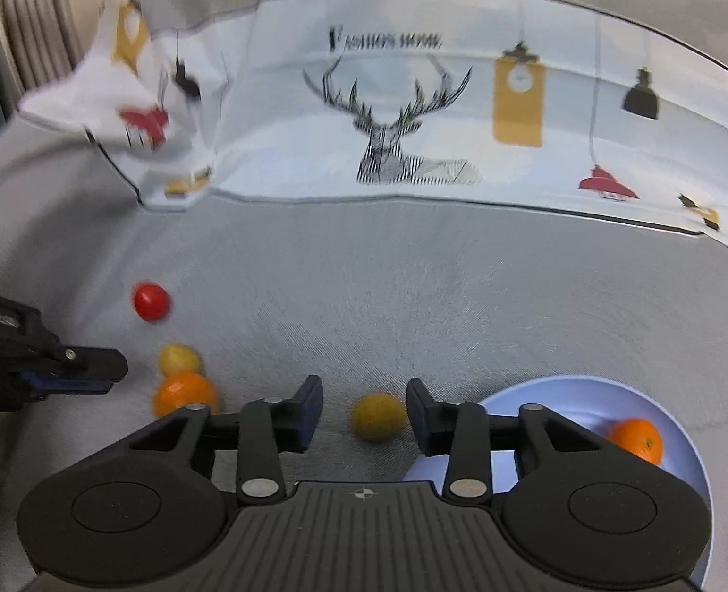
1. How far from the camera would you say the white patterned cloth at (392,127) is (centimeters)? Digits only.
39.0
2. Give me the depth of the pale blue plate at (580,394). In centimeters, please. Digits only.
16.9
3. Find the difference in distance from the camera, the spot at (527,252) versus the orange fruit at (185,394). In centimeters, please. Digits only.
8.8
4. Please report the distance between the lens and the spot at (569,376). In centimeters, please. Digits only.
16.9
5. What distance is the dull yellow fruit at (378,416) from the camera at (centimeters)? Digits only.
18.2
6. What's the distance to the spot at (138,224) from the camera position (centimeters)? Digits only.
33.6
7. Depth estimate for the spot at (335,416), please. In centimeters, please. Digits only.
20.0
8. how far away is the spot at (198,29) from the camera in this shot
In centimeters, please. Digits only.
32.4
